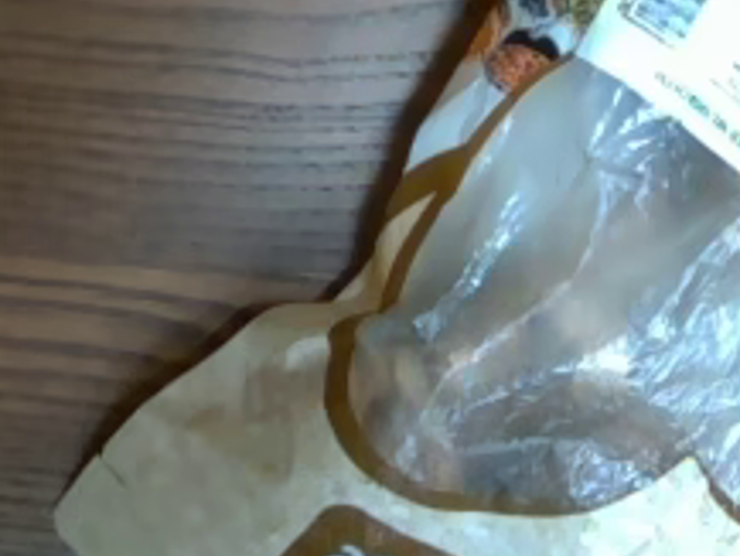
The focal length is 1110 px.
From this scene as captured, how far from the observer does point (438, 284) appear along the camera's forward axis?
8.97 inches

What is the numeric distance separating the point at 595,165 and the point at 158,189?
0.10 metres

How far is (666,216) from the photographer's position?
222 mm

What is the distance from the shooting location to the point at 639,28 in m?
0.22

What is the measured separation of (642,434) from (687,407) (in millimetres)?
11

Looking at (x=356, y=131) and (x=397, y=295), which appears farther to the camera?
(x=356, y=131)

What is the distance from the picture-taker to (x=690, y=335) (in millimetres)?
225

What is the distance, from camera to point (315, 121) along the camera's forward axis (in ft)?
0.85

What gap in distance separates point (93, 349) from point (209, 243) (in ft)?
0.12

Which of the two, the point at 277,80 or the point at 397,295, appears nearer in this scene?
the point at 397,295

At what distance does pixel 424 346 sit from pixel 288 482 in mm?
40

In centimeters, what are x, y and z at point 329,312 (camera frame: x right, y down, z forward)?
(-0.9, 0.7, 24.5)

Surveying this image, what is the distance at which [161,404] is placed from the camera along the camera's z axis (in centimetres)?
24.7

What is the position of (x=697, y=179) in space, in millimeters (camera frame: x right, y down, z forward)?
(65, -20, 222)

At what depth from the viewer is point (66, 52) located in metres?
0.25

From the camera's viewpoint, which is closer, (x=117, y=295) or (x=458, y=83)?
(x=458, y=83)

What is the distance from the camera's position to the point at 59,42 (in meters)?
0.25

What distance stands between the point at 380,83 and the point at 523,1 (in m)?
0.05

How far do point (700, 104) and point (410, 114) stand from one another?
2.77 inches

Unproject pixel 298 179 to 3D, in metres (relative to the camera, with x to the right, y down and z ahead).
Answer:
(-0.017, -0.024, 0.261)

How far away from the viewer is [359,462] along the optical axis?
0.23m
